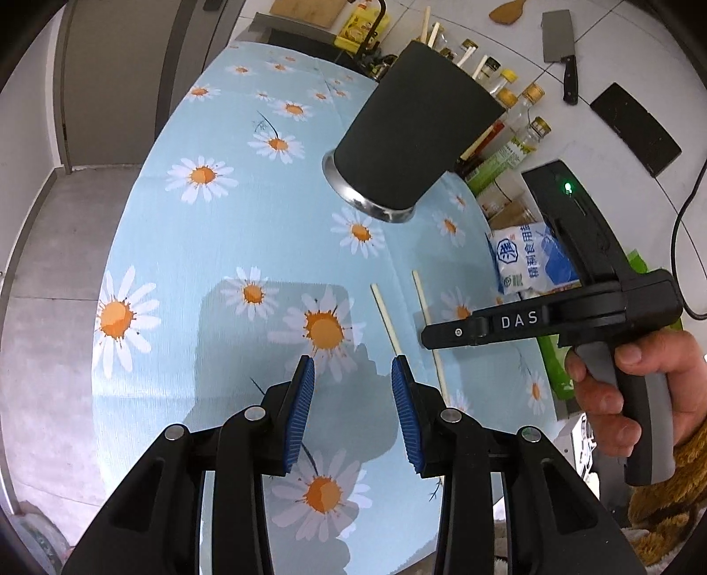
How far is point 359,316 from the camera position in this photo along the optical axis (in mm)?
198

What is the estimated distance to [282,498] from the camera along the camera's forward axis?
115 mm

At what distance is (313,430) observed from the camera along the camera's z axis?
0.144 meters

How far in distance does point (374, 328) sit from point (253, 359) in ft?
0.299

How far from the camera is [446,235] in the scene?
1.052 feet

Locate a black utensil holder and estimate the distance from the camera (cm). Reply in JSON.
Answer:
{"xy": [410, 124], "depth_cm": 18.7}

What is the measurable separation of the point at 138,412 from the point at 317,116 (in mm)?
385

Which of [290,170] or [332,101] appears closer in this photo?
[290,170]

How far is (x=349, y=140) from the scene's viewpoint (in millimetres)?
234

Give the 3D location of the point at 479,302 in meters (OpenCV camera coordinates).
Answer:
(0.141, 0.008, 0.289)

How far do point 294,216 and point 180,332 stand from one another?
12.7 cm

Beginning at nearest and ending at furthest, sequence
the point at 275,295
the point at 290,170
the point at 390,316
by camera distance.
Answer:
1. the point at 275,295
2. the point at 390,316
3. the point at 290,170

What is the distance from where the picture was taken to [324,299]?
191 millimetres

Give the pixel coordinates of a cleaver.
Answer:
(559, 40)

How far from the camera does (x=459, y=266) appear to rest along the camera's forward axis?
30.3cm

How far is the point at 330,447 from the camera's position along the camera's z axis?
14.4 cm

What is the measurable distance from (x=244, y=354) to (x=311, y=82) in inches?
19.40

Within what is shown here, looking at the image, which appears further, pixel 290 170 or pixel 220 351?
pixel 290 170

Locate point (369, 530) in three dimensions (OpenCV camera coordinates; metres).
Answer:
(0.009, 0.148, 0.124)
